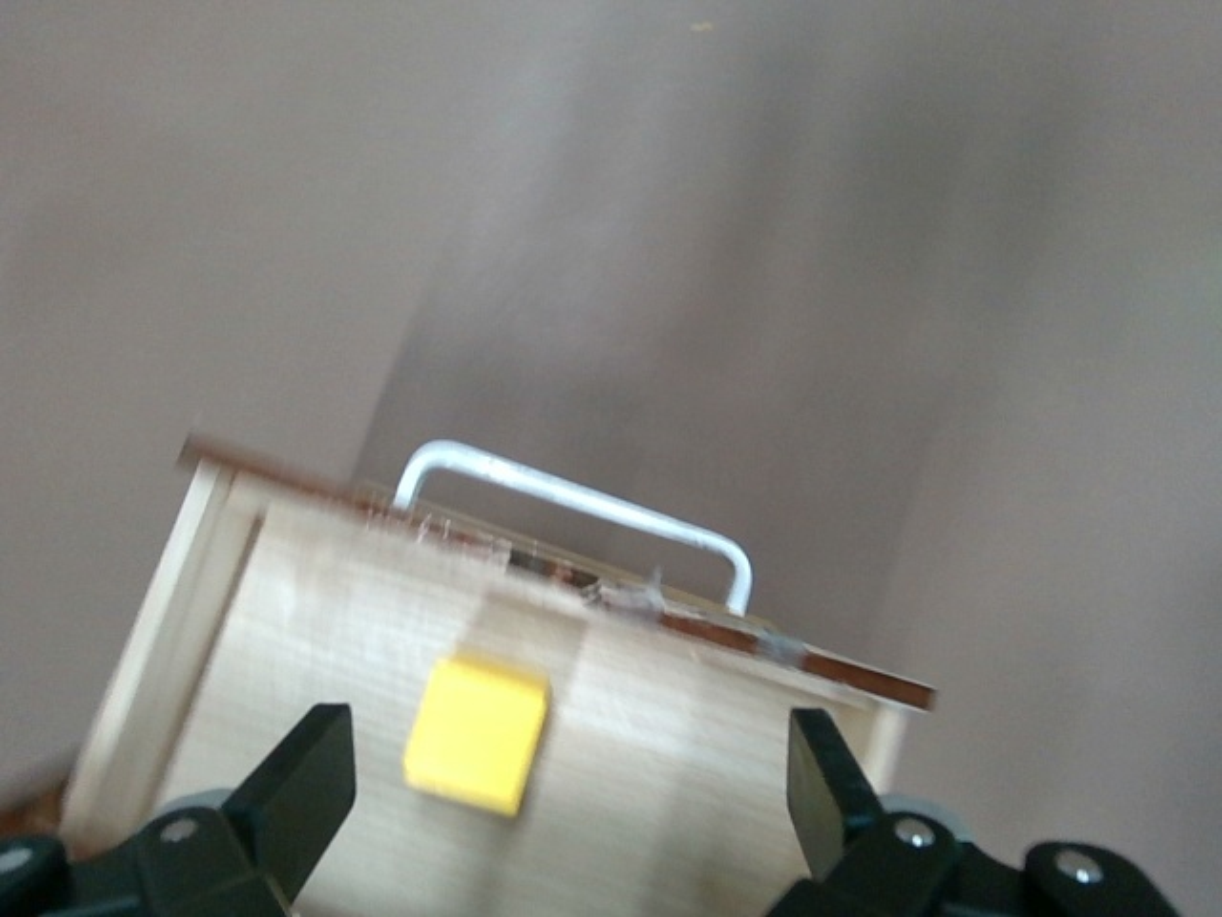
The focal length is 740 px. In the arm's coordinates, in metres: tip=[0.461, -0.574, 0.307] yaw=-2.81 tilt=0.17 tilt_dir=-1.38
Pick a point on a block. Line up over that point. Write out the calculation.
Block: at (476, 732)
Spot straight below the gripper: (587, 633)
Gap right in the image ≈ -0.047 m
Gap up in the image ≈ -0.037 m
Image right, in the arm's axes = (cos(yaw), sin(yaw)) = (cos(-2.81), sin(-2.81)) = (-0.946, -0.326)
Image up, in the arm's axes = (-sin(yaw), cos(yaw)) = (0.326, -0.946)
Move = gap right · image right + gap up · image up = -0.047 · (-0.946, -0.326) + (-0.037) · (0.326, -0.946) = (0.032, 0.050) m
Goal = tip + move = (0.461, -0.574) + (0.032, 0.050) = (0.493, -0.524) m
Length of the move = √(0.032² + 0.050²) = 0.059 m
Already lined up (within 0.02 m)? 0.059 ≥ 0.02, so no
